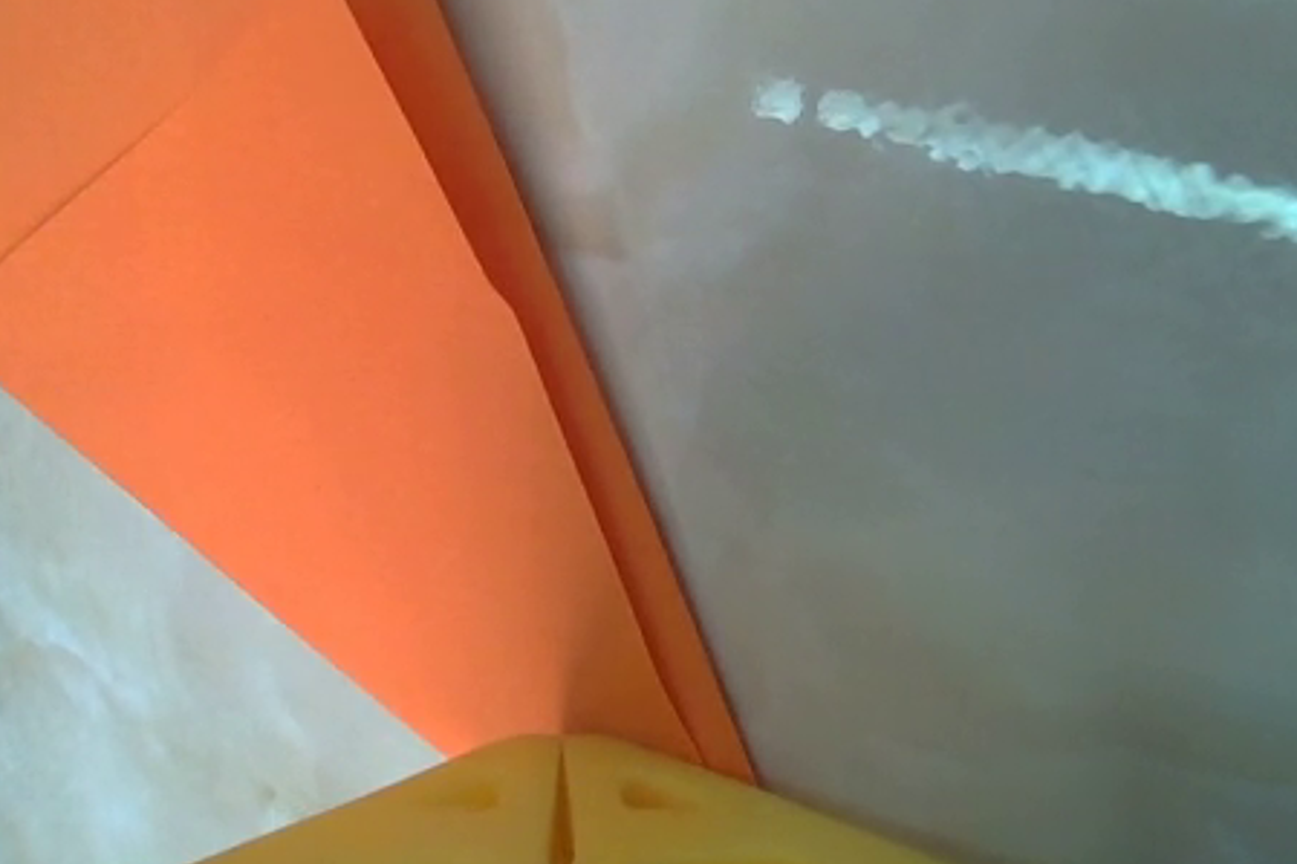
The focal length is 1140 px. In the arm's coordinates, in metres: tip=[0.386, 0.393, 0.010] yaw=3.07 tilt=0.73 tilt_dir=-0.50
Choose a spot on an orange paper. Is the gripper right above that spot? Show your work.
Orange paper: at (212, 200)
Spot straight below the gripper: (579, 783)
Offset right in the image ≈ -0.041 m
Offset up in the image ≈ 0.048 m
Image right, in the arm's axes = (cos(yaw), sin(yaw)) = (cos(3.07), sin(3.07)) = (-0.997, 0.072)
Image up, in the arm's axes = (-sin(yaw), cos(yaw)) = (-0.072, -0.997)
Move = offset right · image right + offset up · image up = -0.041 · (-0.997, 0.072) + 0.048 · (-0.072, -0.997) = (0.037, -0.051) m
Target = tip + move = (0.386, 0.393) + (0.037, -0.051) = (0.423, 0.342) m
Distance to move = √(0.037² + (-0.051)²) = 0.063 m
Lined up (within 0.02 m)? 0.063 ≥ 0.02, so no
